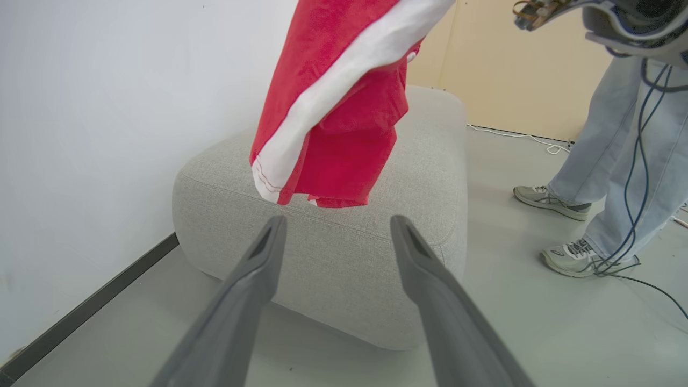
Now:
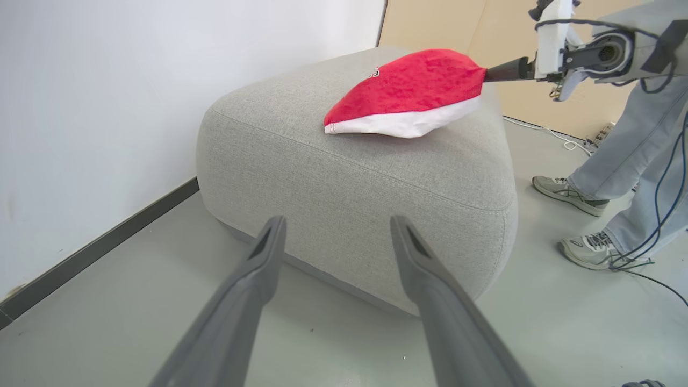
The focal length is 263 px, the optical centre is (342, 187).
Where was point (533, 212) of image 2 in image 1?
[517, 224]
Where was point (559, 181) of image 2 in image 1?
[539, 190]
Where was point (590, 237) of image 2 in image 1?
[570, 245]
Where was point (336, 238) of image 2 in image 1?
[298, 282]
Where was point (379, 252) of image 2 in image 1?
[336, 293]
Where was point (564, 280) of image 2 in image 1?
[548, 292]
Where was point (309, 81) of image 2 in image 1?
hidden
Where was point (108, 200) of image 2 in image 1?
[98, 261]
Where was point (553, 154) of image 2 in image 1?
[535, 161]
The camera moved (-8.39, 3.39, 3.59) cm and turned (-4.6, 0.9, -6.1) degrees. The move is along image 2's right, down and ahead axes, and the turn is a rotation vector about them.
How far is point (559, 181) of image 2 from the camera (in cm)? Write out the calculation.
In image 1: (539, 190)
Lens distortion: too large to triangulate
Estimated depth ~ 98.7 cm
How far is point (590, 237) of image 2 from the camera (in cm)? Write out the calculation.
In image 1: (570, 245)
Lens distortion: too large to triangulate
Estimated depth ~ 73.9 cm
